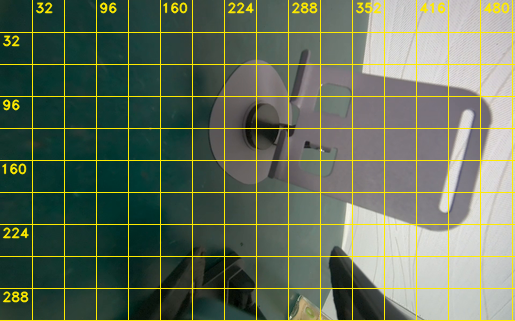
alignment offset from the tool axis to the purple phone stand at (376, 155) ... right by 5.1 centimetres, up by 5.0 centimetres
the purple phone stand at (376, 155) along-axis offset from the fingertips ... 1.1 centimetres
